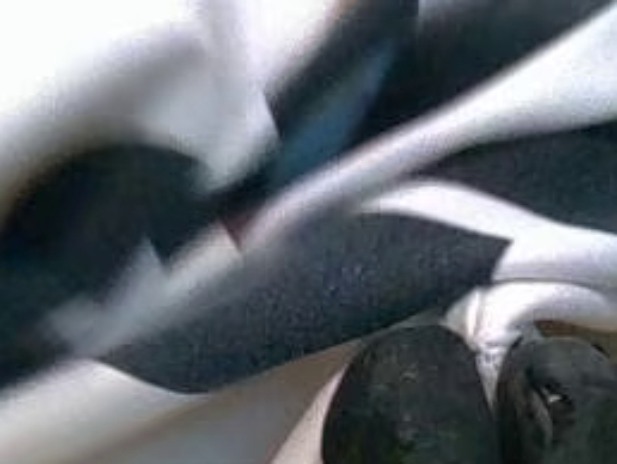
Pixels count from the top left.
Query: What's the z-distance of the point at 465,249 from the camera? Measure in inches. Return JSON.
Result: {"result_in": 4.0}
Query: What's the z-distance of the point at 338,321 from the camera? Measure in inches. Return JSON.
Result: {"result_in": 4.1}
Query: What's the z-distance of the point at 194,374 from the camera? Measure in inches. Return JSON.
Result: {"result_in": 4.2}
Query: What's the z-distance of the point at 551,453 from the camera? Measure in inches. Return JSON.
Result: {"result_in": 2.7}
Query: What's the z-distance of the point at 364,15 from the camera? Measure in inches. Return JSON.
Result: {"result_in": 4.8}
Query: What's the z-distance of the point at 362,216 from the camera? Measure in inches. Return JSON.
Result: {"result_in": 4.3}
